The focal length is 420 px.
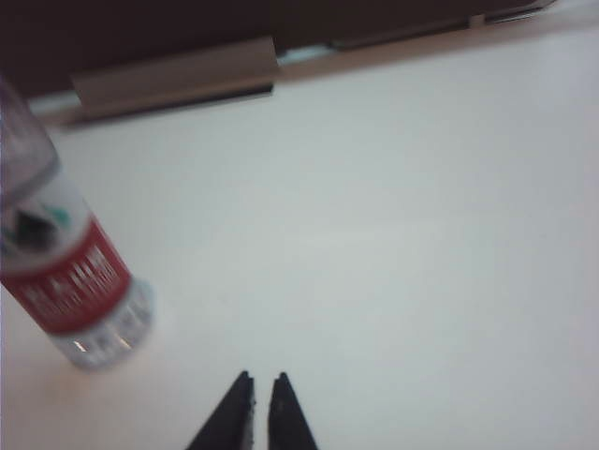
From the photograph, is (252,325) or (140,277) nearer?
(252,325)

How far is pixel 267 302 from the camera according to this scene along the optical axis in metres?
0.297

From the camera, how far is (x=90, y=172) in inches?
22.04

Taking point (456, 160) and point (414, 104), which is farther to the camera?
point (414, 104)

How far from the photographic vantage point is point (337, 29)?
693 millimetres

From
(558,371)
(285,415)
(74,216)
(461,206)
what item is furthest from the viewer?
(461,206)

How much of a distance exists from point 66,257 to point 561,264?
29.4 cm

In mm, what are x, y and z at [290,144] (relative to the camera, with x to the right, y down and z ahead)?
(-16, -91, 491)

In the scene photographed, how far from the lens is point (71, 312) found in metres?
0.254

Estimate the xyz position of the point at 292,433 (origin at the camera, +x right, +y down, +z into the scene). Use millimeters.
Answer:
(-2, 38, 77)

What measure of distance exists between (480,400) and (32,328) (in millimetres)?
324

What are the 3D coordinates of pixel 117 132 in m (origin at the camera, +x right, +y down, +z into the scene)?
(-0.291, -0.141, 0.663)

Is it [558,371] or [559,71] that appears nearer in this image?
[558,371]

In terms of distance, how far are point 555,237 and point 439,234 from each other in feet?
0.241

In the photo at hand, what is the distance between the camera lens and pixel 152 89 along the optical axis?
0.737m

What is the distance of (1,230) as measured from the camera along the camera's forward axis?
0.217 m

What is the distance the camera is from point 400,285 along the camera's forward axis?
0.924 feet

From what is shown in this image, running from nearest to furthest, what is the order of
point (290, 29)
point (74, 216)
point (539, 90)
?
point (74, 216), point (539, 90), point (290, 29)

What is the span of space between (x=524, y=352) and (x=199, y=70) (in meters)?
0.654

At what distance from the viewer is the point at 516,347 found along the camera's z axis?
0.227 m

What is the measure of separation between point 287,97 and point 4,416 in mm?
496

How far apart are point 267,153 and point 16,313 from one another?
28.3cm

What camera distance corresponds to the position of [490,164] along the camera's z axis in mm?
370
